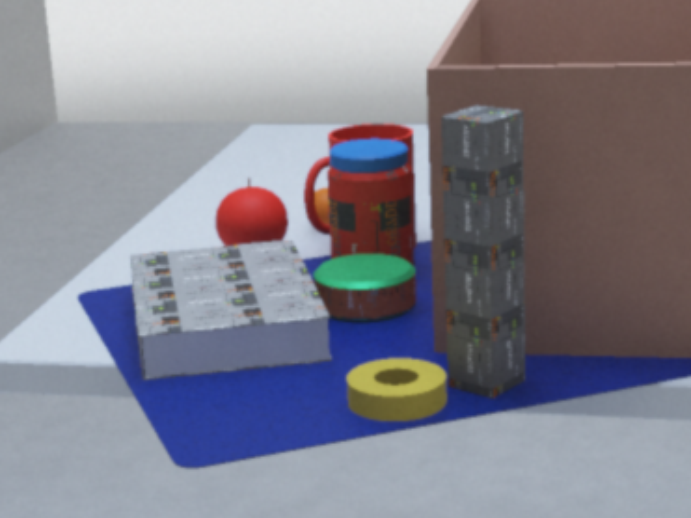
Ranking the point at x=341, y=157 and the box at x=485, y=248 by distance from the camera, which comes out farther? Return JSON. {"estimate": "point at x=341, y=157"}
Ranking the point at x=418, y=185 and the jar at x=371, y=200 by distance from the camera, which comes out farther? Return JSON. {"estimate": "point at x=418, y=185"}
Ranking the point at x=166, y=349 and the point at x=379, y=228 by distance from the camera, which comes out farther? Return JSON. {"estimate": "point at x=379, y=228"}
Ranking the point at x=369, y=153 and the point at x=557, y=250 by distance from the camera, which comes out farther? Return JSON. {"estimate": "point at x=369, y=153"}
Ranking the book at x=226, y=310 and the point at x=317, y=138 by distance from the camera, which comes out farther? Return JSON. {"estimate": "point at x=317, y=138"}
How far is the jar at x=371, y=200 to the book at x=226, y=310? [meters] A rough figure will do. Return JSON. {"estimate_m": 0.2}
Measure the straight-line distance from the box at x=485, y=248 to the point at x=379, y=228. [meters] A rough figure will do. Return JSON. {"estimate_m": 0.3}
